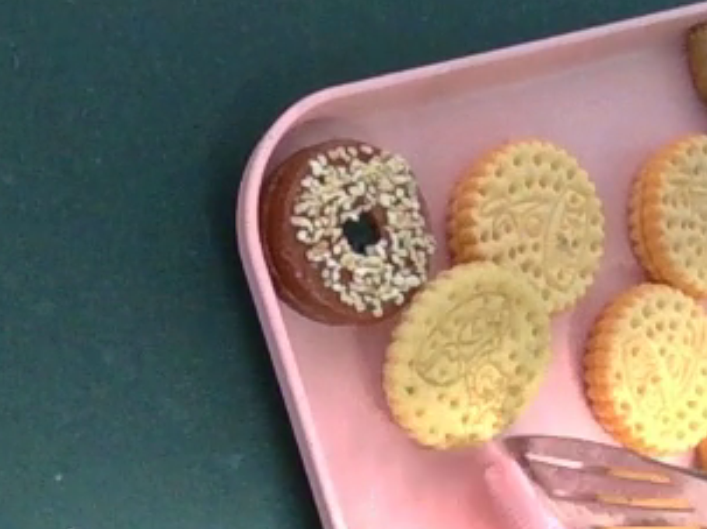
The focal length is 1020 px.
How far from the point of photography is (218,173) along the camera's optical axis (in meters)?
0.245

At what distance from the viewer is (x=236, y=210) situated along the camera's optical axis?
0.774 ft

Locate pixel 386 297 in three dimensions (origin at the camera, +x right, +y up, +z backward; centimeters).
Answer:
(0.7, -0.8, -24.3)

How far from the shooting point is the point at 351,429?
9.89 inches

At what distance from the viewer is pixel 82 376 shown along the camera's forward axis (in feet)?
0.722

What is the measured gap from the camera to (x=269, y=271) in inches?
9.31

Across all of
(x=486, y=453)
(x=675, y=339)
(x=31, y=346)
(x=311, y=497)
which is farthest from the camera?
(x=675, y=339)

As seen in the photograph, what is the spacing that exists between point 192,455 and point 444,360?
2.58 inches

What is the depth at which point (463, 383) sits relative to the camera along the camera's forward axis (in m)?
0.254

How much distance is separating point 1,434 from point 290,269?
74 mm

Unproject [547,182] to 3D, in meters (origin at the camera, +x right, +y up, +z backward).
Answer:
(0.049, 0.021, -0.281)

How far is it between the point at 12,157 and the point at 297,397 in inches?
3.28

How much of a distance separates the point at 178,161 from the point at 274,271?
0.035 metres

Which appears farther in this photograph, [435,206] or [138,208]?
[435,206]

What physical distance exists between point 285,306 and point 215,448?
0.125ft

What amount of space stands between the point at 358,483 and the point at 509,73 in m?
0.119

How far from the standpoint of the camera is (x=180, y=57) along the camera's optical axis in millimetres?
244

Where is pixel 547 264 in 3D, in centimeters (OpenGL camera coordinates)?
(4.9, -0.1, -27.8)

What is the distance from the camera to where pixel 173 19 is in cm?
24.4

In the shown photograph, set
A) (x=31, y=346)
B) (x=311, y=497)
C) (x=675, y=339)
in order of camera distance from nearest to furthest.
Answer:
(x=31, y=346)
(x=311, y=497)
(x=675, y=339)

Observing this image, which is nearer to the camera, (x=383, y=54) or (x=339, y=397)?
(x=339, y=397)

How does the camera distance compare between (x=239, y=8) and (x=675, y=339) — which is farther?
(x=675, y=339)

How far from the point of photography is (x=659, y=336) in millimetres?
296
